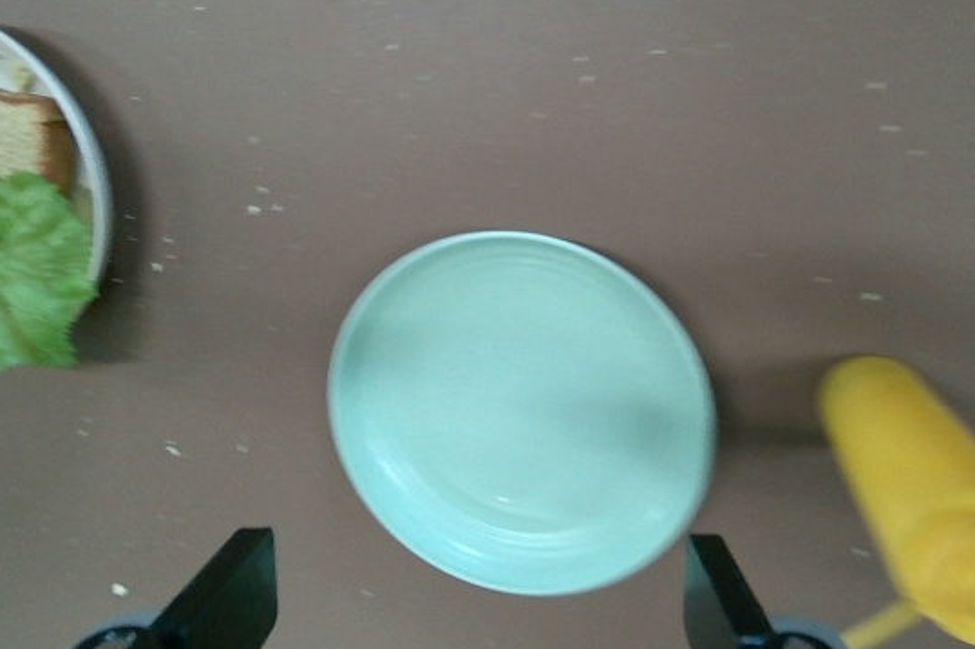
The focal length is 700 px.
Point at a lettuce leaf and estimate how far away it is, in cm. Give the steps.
Pixel: (18, 244)
Edges: (22, 174), (22, 364)
Apparent size = 364 - 174 = 190 px
Real size ~ 10.6 cm
Depth = focal length * real size / apparent size = 700 * 10.6 / 190 = 39.1 cm
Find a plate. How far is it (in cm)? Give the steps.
Pixel: (521, 398)
Edges: (330, 413), (713, 413)
Apparent size = 713 - 330 = 383 px
Real size ~ 20.0 cm
Depth = focal length * real size / apparent size = 700 * 20.0 / 383 = 36.6 cm
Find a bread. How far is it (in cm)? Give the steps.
Pixel: (4, 132)
Edges: (5, 175), (16, 94)
Apparent size = sqrt((16 - 5)**2 + (175 - 94)**2) = 82 px
Real size ~ 4.6 cm
Depth = focal length * real size / apparent size = 700 * 4.6 / 82 = 39.3 cm
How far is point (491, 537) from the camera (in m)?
0.391
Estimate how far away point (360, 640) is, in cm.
44.5
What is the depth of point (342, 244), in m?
0.380
